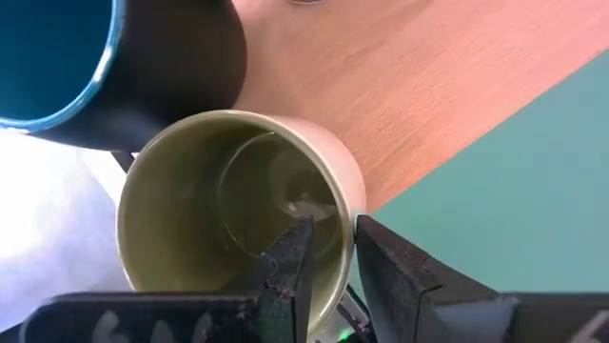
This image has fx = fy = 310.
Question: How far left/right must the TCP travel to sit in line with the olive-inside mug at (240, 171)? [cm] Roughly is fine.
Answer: left 5 cm

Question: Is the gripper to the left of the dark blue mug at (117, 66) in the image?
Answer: nope

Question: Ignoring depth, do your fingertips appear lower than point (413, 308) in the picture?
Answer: nope

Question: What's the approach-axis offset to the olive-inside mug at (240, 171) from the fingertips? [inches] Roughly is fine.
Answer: 3 in

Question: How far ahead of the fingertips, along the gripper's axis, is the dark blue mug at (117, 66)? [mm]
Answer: 14 mm

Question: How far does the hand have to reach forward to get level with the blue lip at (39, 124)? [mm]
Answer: 9 mm

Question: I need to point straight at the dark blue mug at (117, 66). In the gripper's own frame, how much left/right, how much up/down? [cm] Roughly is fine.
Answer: left 7 cm / up 5 cm

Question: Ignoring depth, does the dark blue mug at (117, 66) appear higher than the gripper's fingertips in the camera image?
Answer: yep

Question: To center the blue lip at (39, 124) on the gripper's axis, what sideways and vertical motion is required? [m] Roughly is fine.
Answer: left 0.10 m / up 0.04 m

